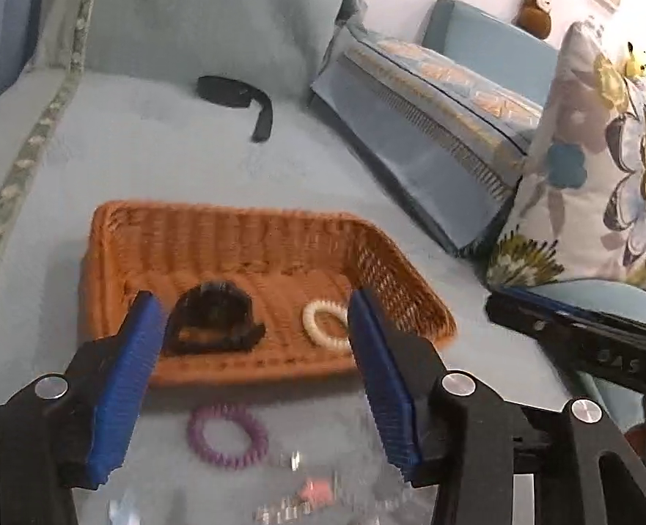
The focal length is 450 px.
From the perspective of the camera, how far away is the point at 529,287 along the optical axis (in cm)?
59.6

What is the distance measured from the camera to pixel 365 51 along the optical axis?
105.7cm

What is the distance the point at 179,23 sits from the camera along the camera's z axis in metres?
0.971

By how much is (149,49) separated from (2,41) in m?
0.378

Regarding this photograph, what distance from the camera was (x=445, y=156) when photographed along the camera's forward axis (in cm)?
75.2

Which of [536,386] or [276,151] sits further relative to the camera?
[276,151]

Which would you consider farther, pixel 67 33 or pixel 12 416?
pixel 67 33

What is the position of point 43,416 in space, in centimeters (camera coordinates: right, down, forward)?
(-5.0, 3.1, 6.9)

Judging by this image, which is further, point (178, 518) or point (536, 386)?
point (536, 386)

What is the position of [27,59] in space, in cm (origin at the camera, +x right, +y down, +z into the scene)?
(-72.8, -48.5, 85.8)

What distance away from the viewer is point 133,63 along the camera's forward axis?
37.93 inches

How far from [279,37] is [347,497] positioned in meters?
1.110

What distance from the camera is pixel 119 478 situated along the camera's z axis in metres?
0.243

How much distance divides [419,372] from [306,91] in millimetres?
1178

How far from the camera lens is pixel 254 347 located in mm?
323

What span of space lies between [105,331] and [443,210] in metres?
0.590

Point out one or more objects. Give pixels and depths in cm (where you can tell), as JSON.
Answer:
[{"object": "floral cushion", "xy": [615, 171], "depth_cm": 52.0}, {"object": "purple spiral hair tie", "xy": [225, 434]}, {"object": "orange wicker basket", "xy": [235, 235], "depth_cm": 43.0}, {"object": "cream spiral hair tie", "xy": [325, 322]}, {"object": "black watch", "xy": [213, 317], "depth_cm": 32.3}]

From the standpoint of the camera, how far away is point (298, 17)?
1.083 meters
